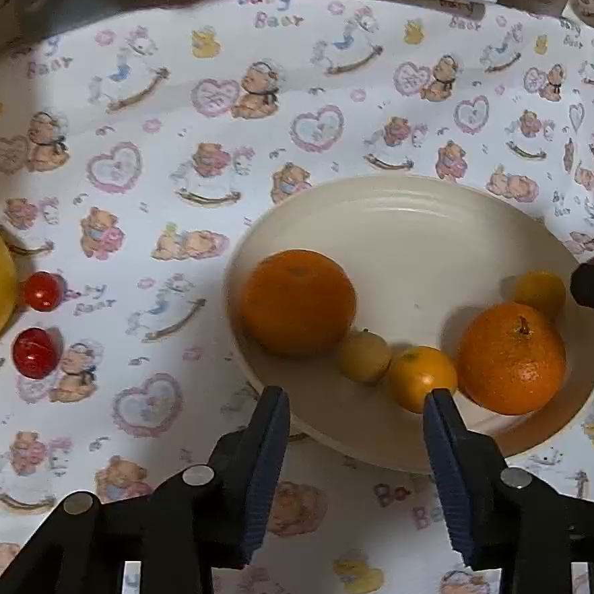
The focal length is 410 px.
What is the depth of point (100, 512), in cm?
6.2
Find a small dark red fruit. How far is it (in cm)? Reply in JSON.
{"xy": [34, 353], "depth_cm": 16.5}
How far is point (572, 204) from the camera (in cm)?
36.5
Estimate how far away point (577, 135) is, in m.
0.347
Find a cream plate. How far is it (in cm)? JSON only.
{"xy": [430, 253], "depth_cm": 24.6}
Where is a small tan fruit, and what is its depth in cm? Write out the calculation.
Location: (363, 353)
Edges: (352, 380), (376, 334)
Size in the image = √((376 - 352)² + (380 - 334)²) = 52 px
Physical size ≈ 2.3 cm
Depth = focal length × physical size / size in the image = 410 × 2.3 / 52 = 18.1 cm
